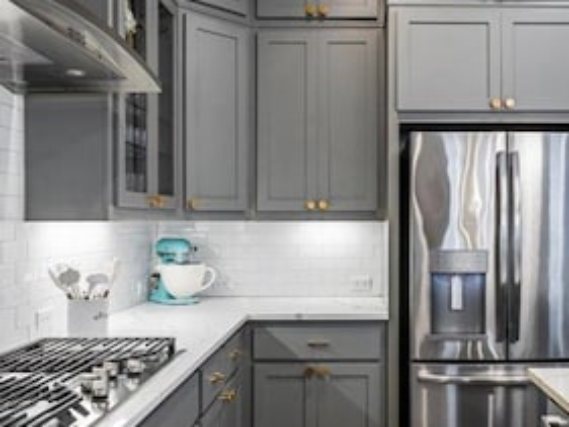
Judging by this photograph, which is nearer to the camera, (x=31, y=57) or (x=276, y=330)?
(x=31, y=57)

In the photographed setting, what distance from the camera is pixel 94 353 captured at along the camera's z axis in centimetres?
236

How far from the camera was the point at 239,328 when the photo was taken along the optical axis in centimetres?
344

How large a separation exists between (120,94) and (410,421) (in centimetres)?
195

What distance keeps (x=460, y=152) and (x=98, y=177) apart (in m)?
1.61

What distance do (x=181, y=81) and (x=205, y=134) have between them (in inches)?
10.7

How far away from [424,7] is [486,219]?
1.05 metres

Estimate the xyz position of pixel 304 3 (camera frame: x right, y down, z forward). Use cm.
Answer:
(12, -108, 393)

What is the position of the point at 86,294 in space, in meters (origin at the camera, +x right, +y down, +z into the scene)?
(-0.71, 0.30, 2.82)

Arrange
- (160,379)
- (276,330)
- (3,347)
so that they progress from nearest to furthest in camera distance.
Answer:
(160,379)
(3,347)
(276,330)

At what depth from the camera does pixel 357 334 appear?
3.56m

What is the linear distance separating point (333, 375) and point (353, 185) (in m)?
0.99

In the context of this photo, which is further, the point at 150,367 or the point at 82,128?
the point at 82,128

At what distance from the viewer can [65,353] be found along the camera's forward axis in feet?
7.81

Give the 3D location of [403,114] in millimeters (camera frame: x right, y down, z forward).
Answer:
(573, -470, 3524)

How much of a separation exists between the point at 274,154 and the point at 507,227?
127 centimetres

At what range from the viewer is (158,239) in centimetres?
418

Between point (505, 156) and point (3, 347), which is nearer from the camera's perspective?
point (3, 347)

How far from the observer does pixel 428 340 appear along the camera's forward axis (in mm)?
3386

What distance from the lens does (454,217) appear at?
11.1 feet

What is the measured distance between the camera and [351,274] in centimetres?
417

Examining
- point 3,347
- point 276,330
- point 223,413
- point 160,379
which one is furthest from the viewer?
point 276,330

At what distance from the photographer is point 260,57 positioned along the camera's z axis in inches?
155
